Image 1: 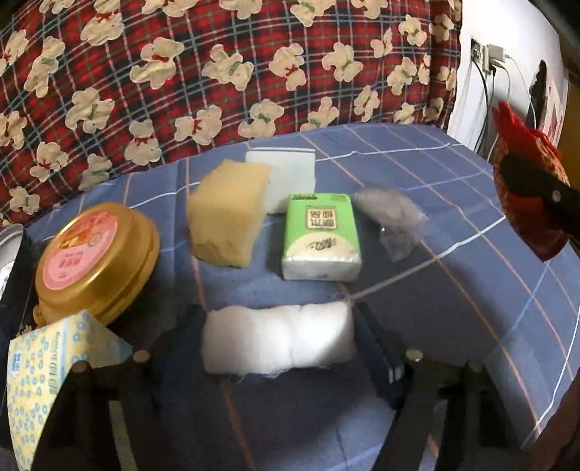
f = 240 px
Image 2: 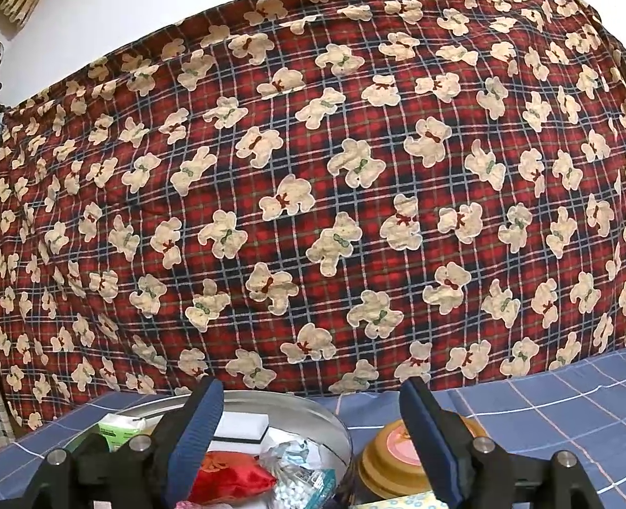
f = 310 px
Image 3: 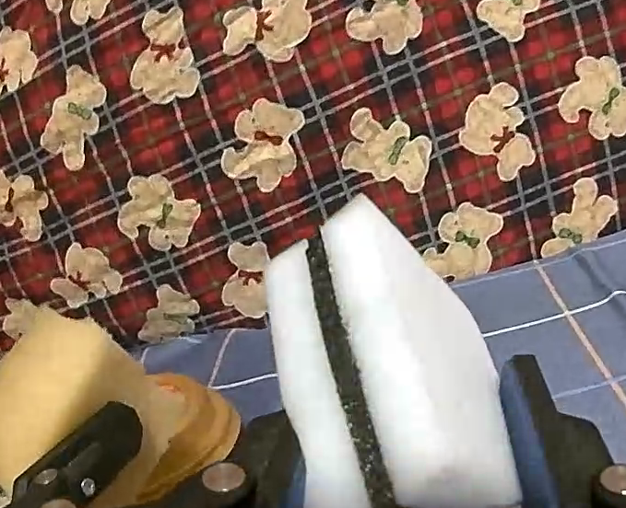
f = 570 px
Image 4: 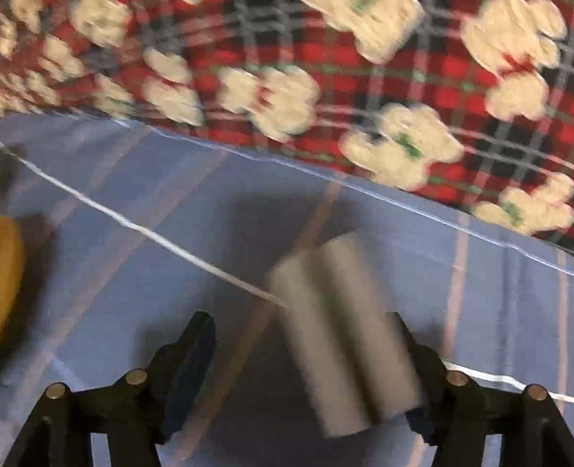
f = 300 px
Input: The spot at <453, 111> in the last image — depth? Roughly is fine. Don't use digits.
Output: Fourteen centimetres.
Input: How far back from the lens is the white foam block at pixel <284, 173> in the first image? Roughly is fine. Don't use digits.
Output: Eighteen centimetres.
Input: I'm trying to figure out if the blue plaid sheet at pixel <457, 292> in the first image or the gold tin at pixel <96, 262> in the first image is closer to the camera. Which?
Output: The gold tin.
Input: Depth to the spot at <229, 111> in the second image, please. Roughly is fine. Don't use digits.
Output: Forty-six centimetres.
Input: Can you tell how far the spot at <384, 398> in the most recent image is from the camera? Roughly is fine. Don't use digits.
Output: Seven centimetres.
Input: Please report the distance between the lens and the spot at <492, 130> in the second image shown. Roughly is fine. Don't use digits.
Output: Forty centimetres.
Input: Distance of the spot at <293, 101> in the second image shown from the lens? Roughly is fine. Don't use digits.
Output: Forty-five centimetres.
